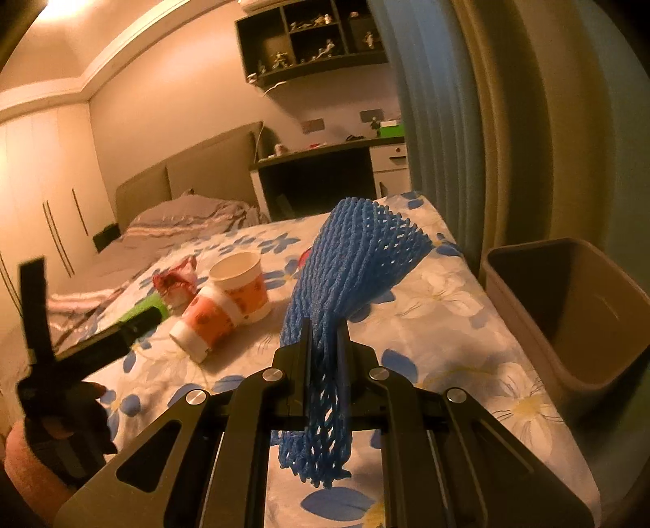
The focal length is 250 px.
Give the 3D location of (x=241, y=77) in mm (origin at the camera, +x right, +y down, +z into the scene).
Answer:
(-669, -1520, 1530)

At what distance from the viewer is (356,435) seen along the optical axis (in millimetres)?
165

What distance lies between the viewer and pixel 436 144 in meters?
0.735

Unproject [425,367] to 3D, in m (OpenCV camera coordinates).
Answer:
(0.096, 0.095, 0.208)

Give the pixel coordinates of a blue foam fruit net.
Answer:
(345, 268)

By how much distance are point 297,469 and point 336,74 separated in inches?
82.42

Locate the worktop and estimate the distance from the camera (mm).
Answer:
(466, 325), 235 mm

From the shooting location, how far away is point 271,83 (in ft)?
4.864

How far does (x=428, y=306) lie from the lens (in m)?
0.279

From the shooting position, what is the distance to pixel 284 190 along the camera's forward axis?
1727 mm

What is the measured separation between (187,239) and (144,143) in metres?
1.560

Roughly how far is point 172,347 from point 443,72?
33.07 inches

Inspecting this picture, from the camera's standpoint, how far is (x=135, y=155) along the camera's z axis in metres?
1.869

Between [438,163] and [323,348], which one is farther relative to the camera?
[438,163]

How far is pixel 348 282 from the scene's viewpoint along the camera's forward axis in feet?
0.384

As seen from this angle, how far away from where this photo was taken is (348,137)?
68.81 inches

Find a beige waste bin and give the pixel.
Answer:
(576, 317)

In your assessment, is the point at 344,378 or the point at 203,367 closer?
the point at 344,378

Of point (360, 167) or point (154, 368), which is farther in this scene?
point (360, 167)

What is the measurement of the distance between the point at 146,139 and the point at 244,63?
1306 mm
